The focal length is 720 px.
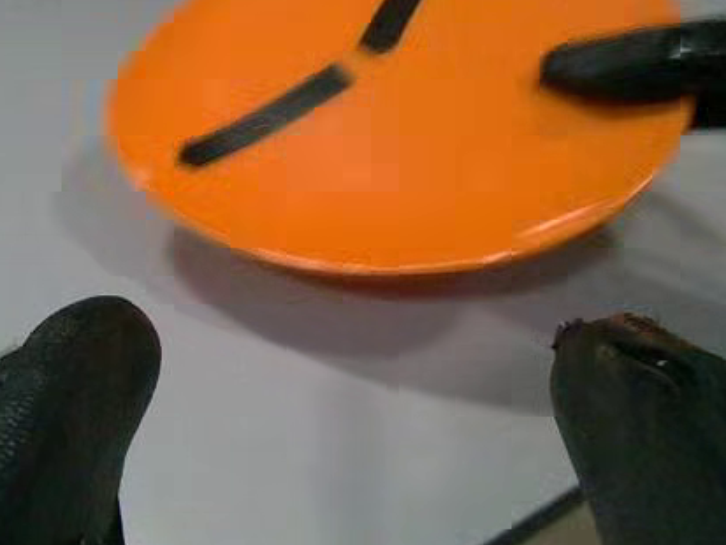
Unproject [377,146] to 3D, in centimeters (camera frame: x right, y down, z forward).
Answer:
(0.5, -4.9, 28.4)

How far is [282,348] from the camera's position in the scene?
0.253m

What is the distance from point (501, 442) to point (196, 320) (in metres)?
0.116

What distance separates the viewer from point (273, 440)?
22.3 centimetres

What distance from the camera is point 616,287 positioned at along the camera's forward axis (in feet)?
0.957

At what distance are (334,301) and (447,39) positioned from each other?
11.9cm

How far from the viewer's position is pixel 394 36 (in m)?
0.309

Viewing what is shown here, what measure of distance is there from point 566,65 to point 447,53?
0.175 feet

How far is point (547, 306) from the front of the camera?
0.280m

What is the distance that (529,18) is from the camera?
11.48 inches

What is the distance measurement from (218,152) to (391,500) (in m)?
0.159

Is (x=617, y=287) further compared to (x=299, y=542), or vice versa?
(x=617, y=287)

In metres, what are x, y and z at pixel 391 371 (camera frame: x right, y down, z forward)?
(0.009, 0.034, 0.248)

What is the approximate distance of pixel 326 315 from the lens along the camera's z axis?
268mm

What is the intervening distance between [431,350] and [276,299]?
0.062m

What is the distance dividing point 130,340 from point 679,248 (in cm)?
28.4

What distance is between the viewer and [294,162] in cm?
28.8

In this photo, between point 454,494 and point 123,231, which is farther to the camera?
point 123,231

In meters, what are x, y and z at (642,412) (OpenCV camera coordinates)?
(0.030, 0.015, 0.081)

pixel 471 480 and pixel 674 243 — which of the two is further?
pixel 674 243

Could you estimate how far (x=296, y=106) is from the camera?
30.4cm
